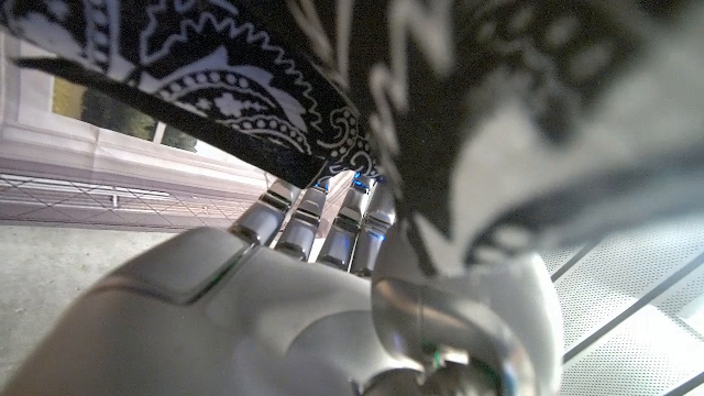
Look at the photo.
Question: Can you tell how far the spot at pixel (122, 128) is from the camera?
Answer: 41.8 centimetres

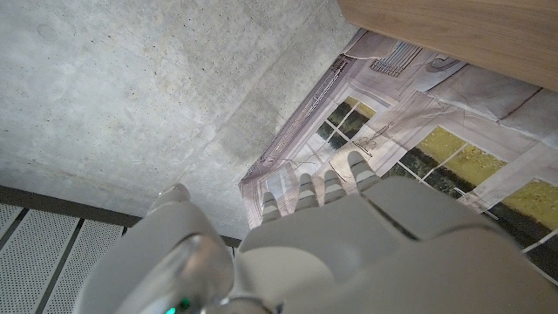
Question: Can you tell how far the spot at pixel (89, 201) is from the camera?
Answer: 103.4 centimetres

